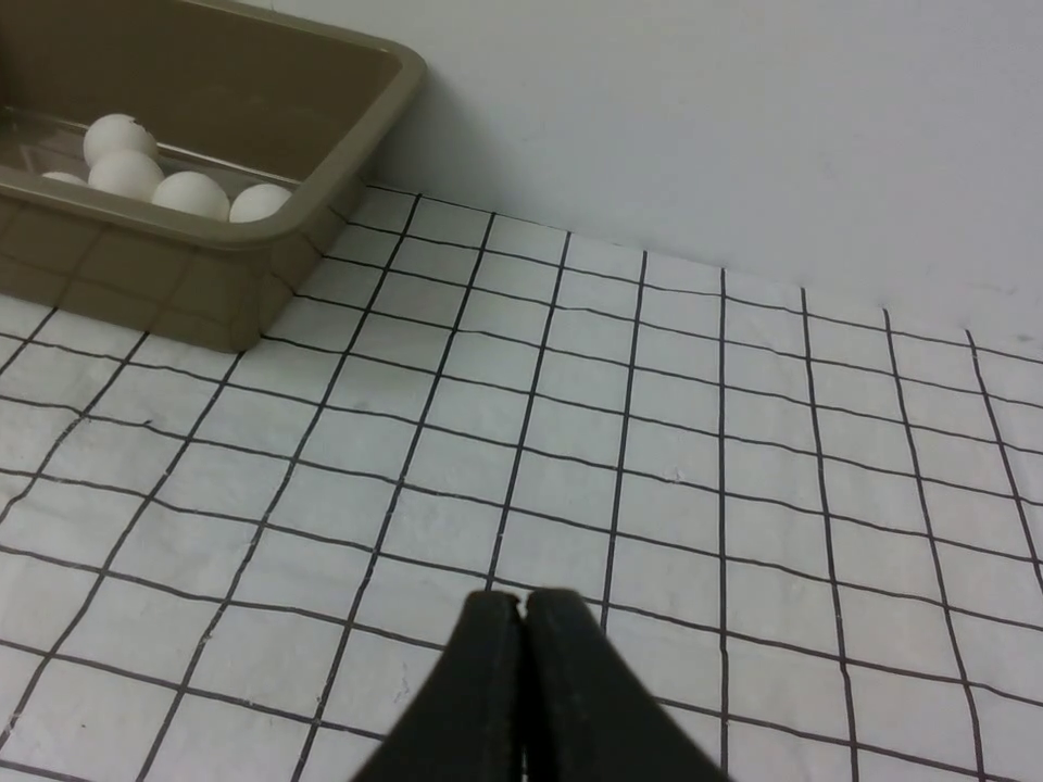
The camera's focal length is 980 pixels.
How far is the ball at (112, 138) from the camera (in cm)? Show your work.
Actual size ~ 3.6 cm
Edges: (84, 142), (150, 134)
Size in pixels = sqrt((150 - 84)**2 + (142 - 134)**2) = 66 px
Distance from the camera = focal length * actual size / size in pixels = 980 * 3.6 / 66 = 53.5 cm
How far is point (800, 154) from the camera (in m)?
0.542
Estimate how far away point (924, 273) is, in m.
0.570
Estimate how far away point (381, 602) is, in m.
0.384
